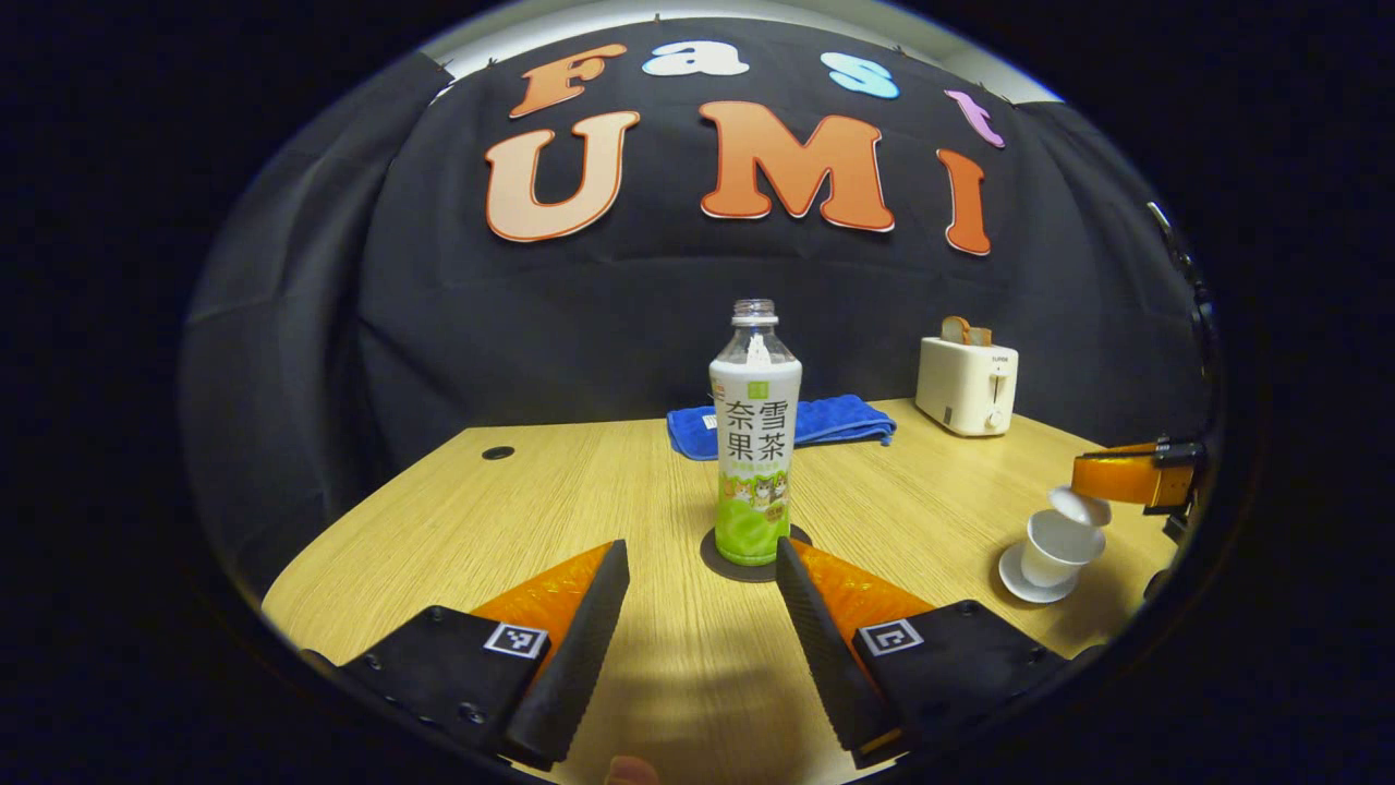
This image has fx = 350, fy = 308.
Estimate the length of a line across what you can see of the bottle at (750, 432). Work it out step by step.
Real size: about 5.4 cm
Edges: (718, 432), (793, 432)
Apparent size = 793 - 718 = 75 px
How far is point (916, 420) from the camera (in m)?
0.60
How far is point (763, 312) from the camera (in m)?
0.23
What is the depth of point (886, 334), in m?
0.68
